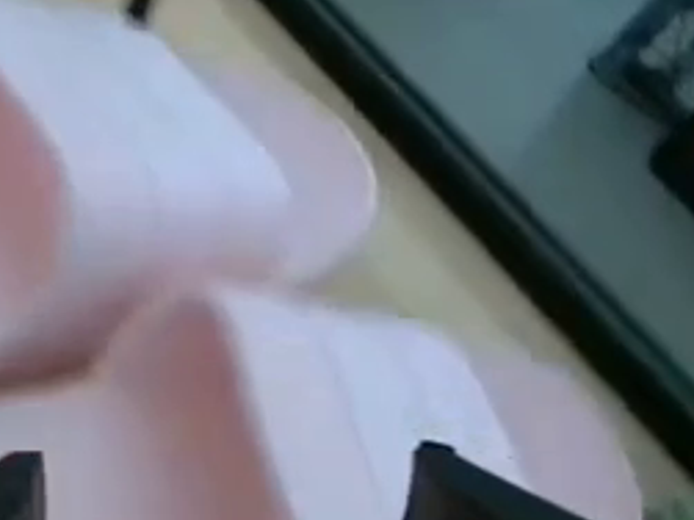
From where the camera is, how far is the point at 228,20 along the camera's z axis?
0.433 meters

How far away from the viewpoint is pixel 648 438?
1.210ft

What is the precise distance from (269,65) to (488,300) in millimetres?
147

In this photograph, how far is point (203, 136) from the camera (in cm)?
20.8

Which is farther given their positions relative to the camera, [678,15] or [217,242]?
[678,15]

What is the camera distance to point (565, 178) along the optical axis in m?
2.265

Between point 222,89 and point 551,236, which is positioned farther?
point 551,236

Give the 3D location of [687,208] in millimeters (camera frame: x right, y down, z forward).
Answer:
(798, -116, 2430)

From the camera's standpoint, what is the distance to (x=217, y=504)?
0.154 metres

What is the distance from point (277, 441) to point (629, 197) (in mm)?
2278

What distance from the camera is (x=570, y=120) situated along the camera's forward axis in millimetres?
2462

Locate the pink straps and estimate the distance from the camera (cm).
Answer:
(78, 219), 16.7 cm

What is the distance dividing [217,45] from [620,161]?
2.146 meters

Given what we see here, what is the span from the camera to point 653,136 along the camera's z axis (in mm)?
2607

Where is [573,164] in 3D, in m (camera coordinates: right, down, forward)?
(0.514, -0.220, 2.323)

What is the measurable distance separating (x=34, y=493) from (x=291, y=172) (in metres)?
0.170

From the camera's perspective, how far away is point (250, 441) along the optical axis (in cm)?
15.7

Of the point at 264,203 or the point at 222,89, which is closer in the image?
the point at 264,203
